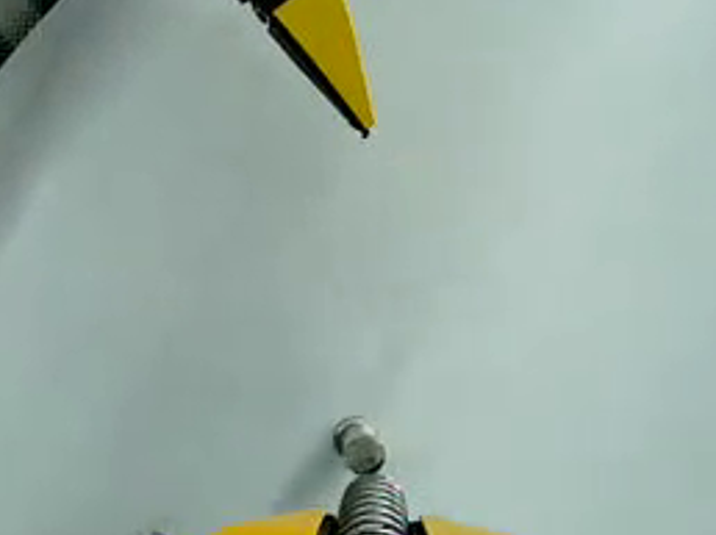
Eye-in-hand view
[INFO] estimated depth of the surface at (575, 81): 25.4 cm
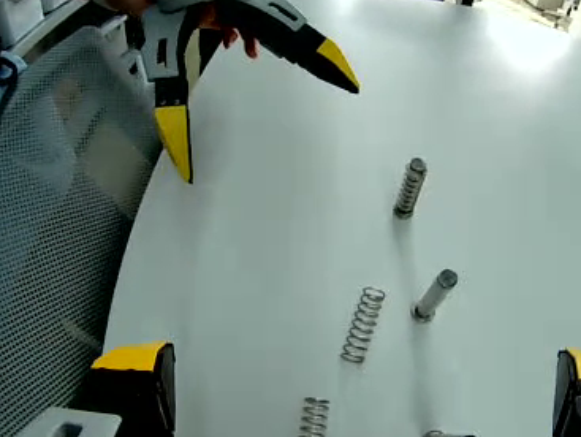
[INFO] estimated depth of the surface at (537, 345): 18.9 cm
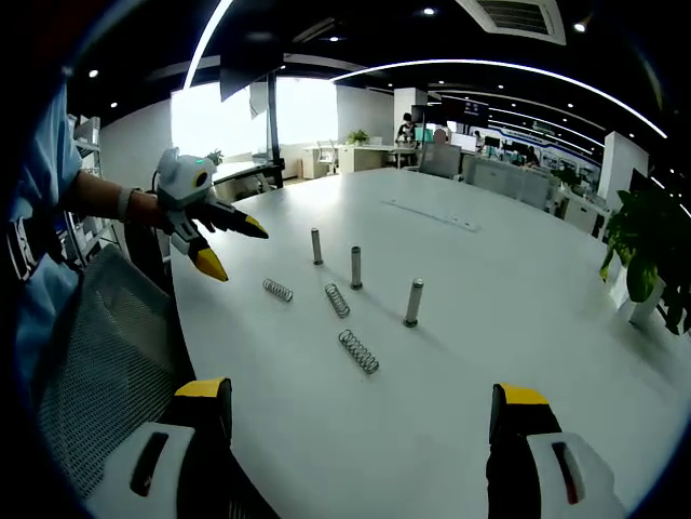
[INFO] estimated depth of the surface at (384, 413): 17.0 cm
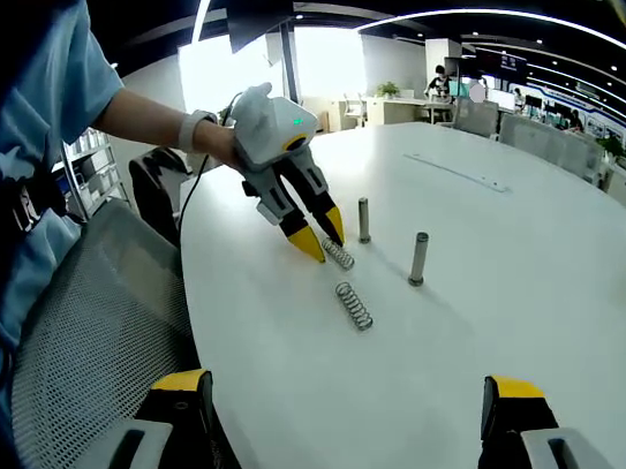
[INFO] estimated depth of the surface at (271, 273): 28.5 cm
